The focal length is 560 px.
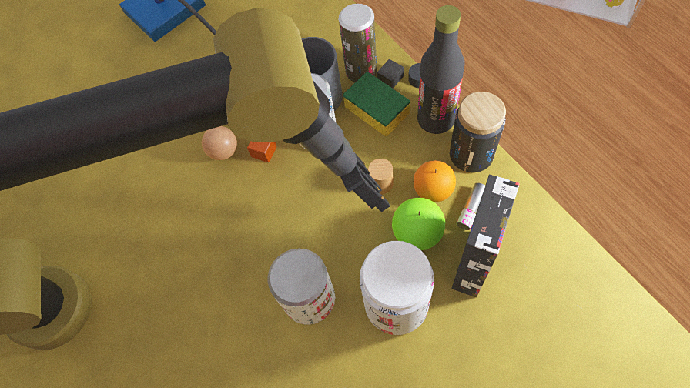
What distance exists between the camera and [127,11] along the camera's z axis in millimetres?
1012

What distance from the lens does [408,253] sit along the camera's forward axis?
65.1 cm

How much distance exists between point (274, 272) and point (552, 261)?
1.269 feet

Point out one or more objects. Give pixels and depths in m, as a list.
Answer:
- battery (470, 207): 0.798 m
- ball (219, 143): 0.847 m
- jar (396, 286): 0.635 m

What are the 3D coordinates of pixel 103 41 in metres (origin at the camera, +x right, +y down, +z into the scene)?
(-0.443, -0.279, 1.020)

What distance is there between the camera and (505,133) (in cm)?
187.5

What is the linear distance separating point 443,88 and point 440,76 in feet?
0.079

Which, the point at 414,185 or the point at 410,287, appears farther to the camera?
the point at 414,185

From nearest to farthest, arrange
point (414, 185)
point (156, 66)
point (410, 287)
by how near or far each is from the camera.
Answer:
1. point (410, 287)
2. point (414, 185)
3. point (156, 66)

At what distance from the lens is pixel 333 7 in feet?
3.313

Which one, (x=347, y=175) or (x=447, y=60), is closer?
(x=347, y=175)

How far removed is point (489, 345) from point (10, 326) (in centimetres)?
60.9

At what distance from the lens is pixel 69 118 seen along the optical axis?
487 millimetres

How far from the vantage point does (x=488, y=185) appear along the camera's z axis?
635 millimetres

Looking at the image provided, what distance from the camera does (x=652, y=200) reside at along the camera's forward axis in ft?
5.678

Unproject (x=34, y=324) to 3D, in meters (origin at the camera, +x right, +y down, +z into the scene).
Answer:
(-0.395, 0.166, 0.707)

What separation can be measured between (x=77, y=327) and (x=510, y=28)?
5.928 feet

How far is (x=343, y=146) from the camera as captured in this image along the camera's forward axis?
24.51 inches
